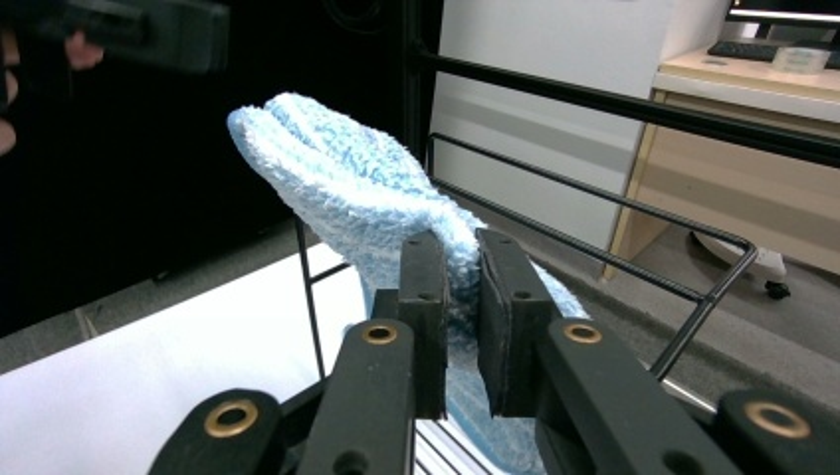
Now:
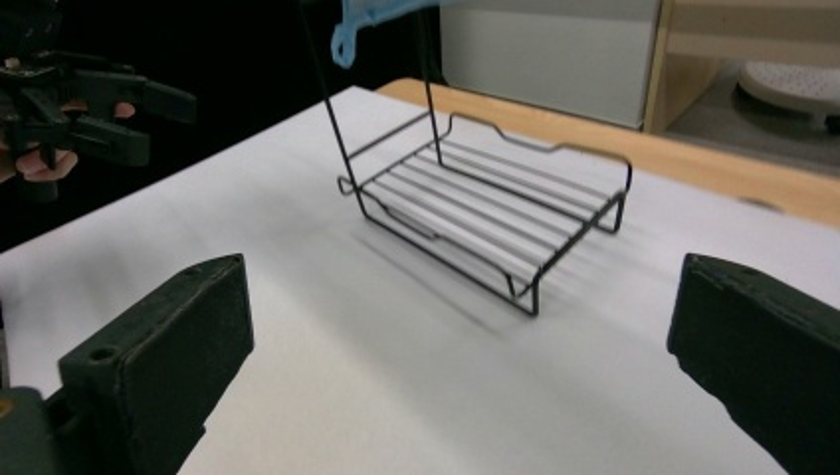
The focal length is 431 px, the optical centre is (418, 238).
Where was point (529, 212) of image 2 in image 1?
out of view
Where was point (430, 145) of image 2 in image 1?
hidden
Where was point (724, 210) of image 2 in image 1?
out of view
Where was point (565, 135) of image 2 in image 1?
hidden
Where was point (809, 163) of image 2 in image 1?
[751, 324]
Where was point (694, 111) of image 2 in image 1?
[653, 249]
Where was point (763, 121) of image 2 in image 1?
[713, 272]
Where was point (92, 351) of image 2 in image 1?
on the gripper
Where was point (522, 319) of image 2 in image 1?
out of view
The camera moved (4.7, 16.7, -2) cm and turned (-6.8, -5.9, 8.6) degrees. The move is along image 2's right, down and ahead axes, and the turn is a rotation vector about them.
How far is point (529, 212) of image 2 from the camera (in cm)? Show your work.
Same point in image 1: out of view, so can't triangulate
Estimated depth ~ 37.6 cm
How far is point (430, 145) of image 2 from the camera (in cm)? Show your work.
Same point in image 1: hidden, so can't triangulate
Estimated depth ~ 49.5 cm
